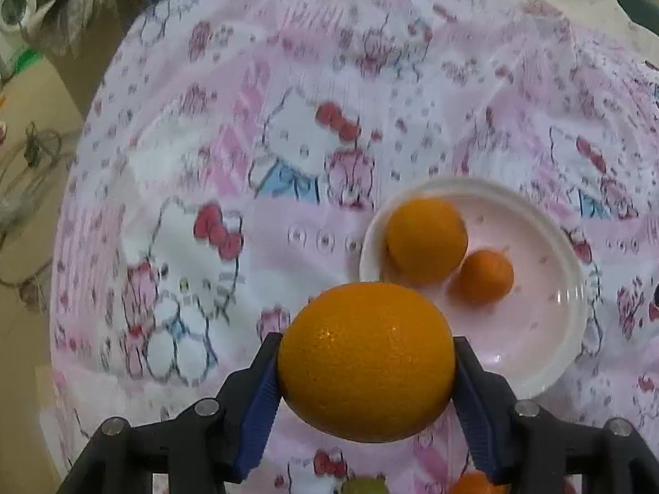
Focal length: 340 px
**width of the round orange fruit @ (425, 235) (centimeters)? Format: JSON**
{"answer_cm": 6.0}

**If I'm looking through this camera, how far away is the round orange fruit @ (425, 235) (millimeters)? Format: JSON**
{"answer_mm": 232}

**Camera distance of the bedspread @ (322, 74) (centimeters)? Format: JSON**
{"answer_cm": 32.8}

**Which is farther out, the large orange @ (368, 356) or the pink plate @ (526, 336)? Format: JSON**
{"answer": "pink plate"}

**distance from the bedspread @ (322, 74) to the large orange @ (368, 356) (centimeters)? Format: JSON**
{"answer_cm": 33.1}

